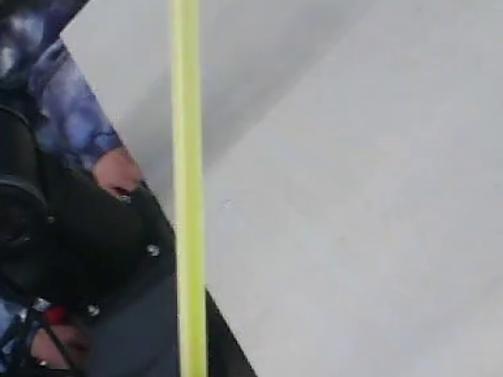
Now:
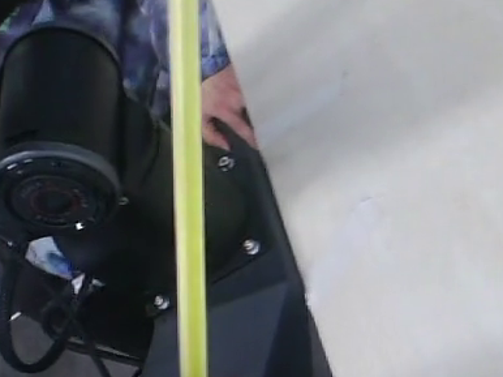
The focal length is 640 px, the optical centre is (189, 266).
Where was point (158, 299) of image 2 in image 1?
[90, 307]
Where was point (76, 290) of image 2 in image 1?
[22, 319]
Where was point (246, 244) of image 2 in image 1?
[149, 249]
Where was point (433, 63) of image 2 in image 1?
[256, 105]
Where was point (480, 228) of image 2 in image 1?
[301, 198]
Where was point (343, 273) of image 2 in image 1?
[220, 253]
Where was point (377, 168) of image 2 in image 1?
[231, 180]
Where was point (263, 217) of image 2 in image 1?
[157, 229]
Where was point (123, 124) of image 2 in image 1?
[42, 168]
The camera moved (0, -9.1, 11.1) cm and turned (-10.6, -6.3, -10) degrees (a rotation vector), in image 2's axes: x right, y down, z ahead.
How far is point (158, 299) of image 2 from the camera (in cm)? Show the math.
In image 1: (90, 307)
Lens distortion: small
With the camera's turn undone = (90, 307) rotated by (10.6, 6.3, 10) degrees = (165, 177)
Disparity in y = 177 − 299 = -122 px
Pixels from centre = 177 − 266 = -89 px
Depth = (focal length × move down − pixels from centre × move ahead) ÷ disparity = (640 × (-9.1) − (-89) × 11.1) ÷ (-122) = (-5824 − (-987.9)) ÷ (-122) = -4836.1 ÷ (-122) = 39.6 cm
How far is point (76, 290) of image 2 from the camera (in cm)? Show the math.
In image 1: (22, 319)
Lens distortion: small
With the camera's turn undone = (22, 319) rotated by (10.6, 6.3, 10) degrees = (98, 178)
Disparity in y = 178 − 290 = -112 px
Pixels from centre = 178 − 266 = -88 px
Depth = (focal length × move down − pixels from centre × move ahead) ÷ disparity = (640 × (-9.1) − (-88) × 11.1) ÷ (-112) = (-5824 − (-976.8)) ÷ (-112) = -4847.2 ÷ (-112) = 43.3 cm
